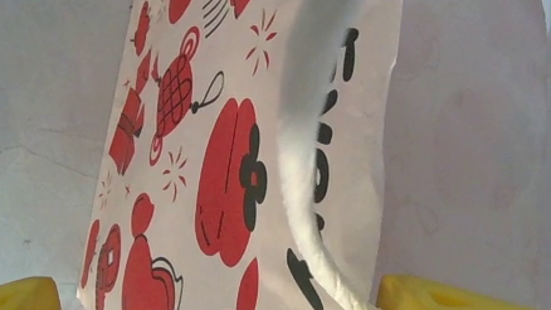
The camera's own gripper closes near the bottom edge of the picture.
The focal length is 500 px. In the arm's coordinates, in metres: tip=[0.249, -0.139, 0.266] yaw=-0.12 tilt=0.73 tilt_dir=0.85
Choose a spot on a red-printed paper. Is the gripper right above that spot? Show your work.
Red-printed paper: at (233, 177)
Going straight down, the gripper lands at: (37, 218)
Gap right in the image ≈ 0.032 m
Gap up in the image ≈ 0.024 m
Image right, in the arm's axes = (cos(yaw), sin(yaw)) = (cos(-0.12), sin(-0.12)) = (0.993, -0.120)
Image up, in the arm's axes = (-sin(yaw), cos(yaw)) = (0.120, 0.993)
Move = gap right · image right + gap up · image up = 0.032 · (0.993, -0.120) + 0.024 · (0.120, 0.993) = (0.035, 0.020) m
Target = tip + move = (0.249, -0.139) + (0.035, 0.020) = (0.284, -0.119) m
Distance to move = √(0.035² + 0.020²) = 0.040 m
Lined up (within 0.02 m)? 0.040 ≥ 0.02, so no
